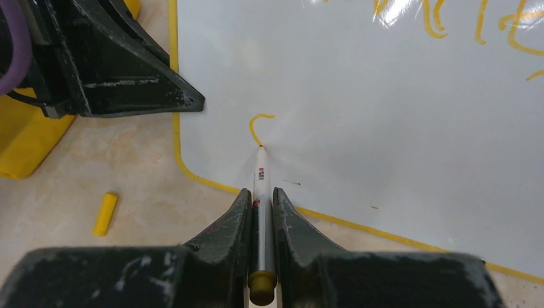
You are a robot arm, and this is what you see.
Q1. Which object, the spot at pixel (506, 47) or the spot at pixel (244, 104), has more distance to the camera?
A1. the spot at pixel (244, 104)

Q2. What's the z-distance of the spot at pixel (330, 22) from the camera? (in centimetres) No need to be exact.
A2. 16 cm

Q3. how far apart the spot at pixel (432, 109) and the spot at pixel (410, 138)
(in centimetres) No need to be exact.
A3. 2 cm

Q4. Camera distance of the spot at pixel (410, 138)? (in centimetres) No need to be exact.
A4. 18 cm

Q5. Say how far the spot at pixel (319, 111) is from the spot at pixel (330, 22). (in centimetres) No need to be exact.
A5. 6 cm

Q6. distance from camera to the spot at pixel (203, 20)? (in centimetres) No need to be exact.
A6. 18 cm

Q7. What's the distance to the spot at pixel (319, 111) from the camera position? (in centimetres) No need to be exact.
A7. 19 cm

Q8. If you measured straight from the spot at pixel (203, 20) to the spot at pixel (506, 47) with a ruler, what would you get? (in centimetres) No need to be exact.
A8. 17 cm

